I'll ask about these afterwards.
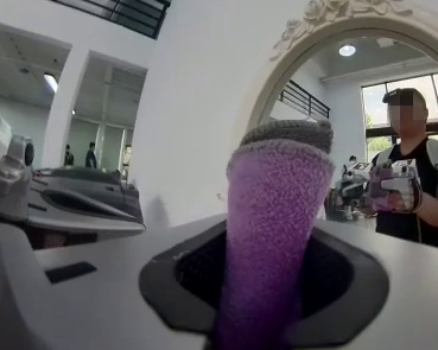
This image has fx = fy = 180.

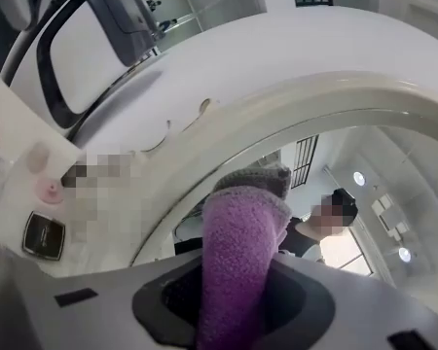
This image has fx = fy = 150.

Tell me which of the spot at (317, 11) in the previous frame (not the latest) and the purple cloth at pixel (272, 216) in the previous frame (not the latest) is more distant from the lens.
the spot at (317, 11) in the previous frame (not the latest)
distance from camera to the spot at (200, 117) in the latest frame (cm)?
16.8cm
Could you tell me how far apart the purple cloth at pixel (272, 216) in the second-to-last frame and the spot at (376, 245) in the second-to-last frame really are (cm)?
4.8cm
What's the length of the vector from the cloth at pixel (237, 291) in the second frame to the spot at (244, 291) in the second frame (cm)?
0.4cm
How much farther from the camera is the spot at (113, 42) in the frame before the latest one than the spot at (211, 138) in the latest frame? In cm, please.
159.7cm
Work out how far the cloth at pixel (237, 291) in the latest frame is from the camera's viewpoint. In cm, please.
6.1cm
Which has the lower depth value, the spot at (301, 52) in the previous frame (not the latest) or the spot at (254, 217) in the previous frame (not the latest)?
the spot at (254, 217) in the previous frame (not the latest)
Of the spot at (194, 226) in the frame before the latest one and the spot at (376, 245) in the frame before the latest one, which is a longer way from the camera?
the spot at (194, 226) in the frame before the latest one
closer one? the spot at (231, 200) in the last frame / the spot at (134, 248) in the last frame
the spot at (231, 200) in the last frame
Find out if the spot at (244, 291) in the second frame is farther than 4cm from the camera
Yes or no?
yes
